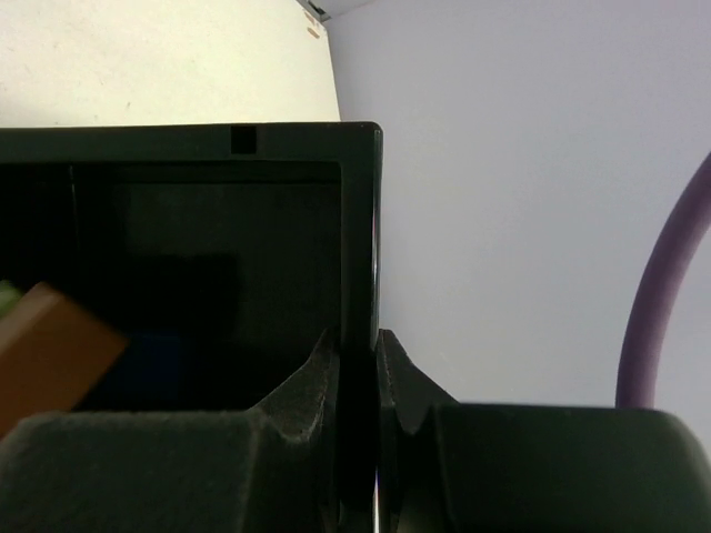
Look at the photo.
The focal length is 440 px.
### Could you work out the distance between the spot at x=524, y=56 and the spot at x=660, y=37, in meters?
0.148 m.

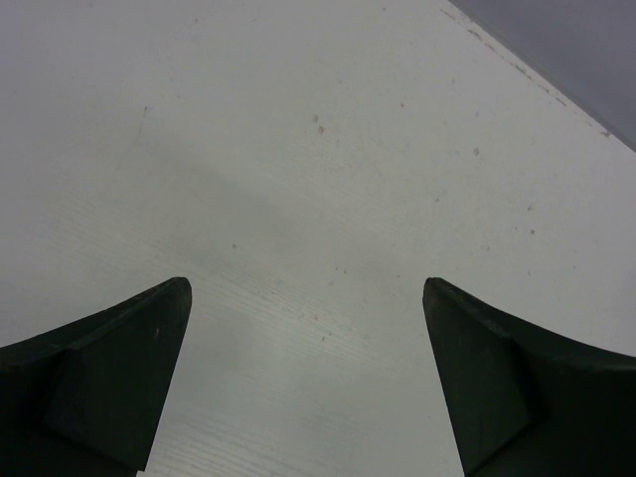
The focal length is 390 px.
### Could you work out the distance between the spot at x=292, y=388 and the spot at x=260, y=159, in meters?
0.184 m.

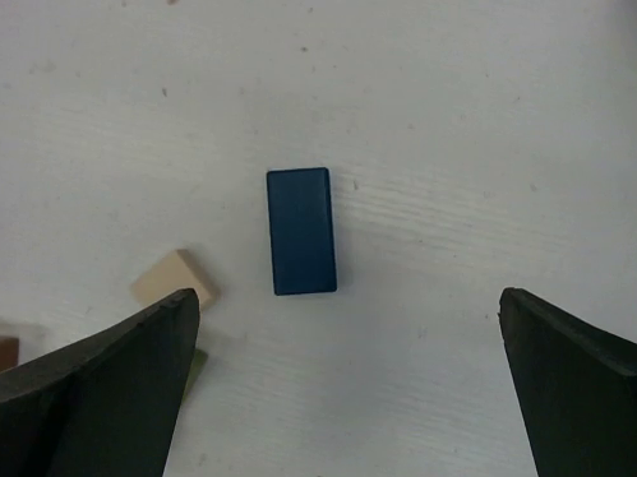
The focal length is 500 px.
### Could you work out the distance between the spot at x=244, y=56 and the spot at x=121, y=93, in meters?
0.068 m.

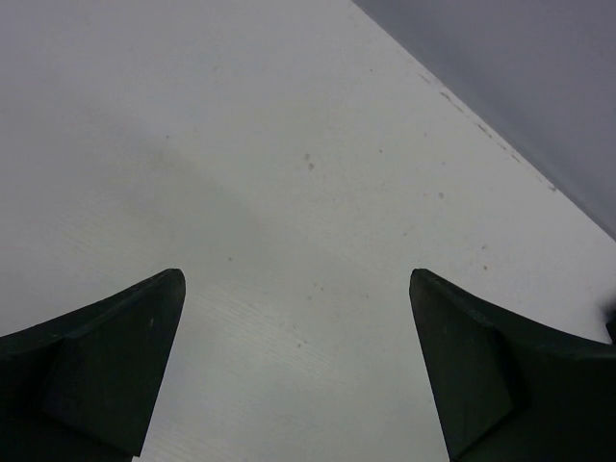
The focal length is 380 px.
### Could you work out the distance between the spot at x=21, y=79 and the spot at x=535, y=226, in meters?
0.630 m.

